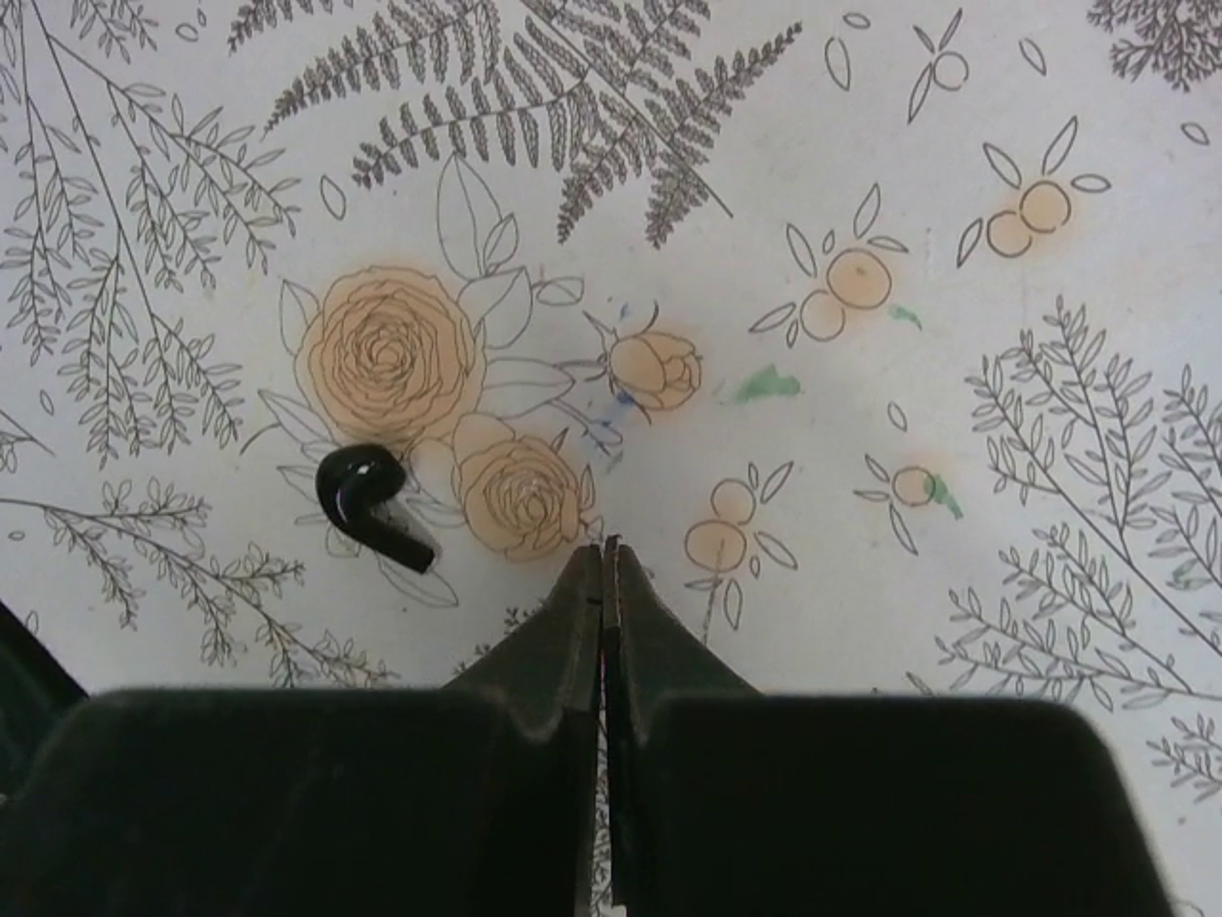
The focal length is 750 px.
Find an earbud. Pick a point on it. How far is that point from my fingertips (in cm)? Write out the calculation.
Where the fingertips would meet: pixel (604, 563), depth ~ 14.9 cm
Earbud: pixel (358, 478), depth ~ 15.9 cm
Forward = object depth - fingertip depth = 15.9 - 14.9 = 1.0 cm
Right of the fingertips ~ -5.2 cm
Down from the fingertips ~ -1.7 cm
Total distance = sqrt(forward**2 + right**2 + down**2) = sqrt(1.0**2 + (-5.2)**2 + (-1.7)**2) = 5.6 cm
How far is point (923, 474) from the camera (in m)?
0.152
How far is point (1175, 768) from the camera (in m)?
0.154
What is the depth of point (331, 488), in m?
0.160
